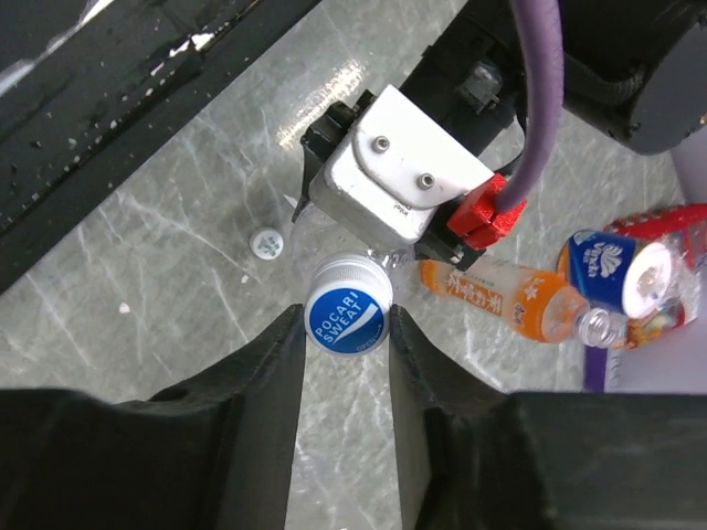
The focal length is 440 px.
Suppose the white cap located at (349, 298) got nudged directly away from the bottle located at (534, 300). Would it move to the right or left in the image? -> left
If I tell a helper to swap the bottle located at (534, 300) with the white cap located at (349, 298), in which direction would they carry the bottle located at (534, 300) across the image, right or left? -> left
With focus locked on the bottle located at (534, 300), does the white cap located at (349, 298) sit in front of the focus or behind the focus? -> in front of the focus
Suppose you skip the white cap located at (349, 298) except when it is nearer the camera than the bottle located at (534, 300). Do you skip the white cap located at (349, 298)? -> no
